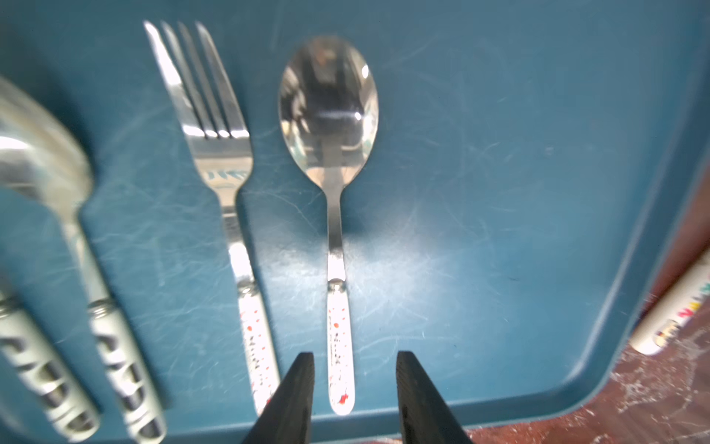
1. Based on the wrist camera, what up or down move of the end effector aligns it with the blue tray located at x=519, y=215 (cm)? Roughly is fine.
up by 3
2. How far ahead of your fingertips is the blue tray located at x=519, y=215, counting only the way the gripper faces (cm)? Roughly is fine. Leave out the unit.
5
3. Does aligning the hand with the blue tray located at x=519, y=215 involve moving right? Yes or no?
yes
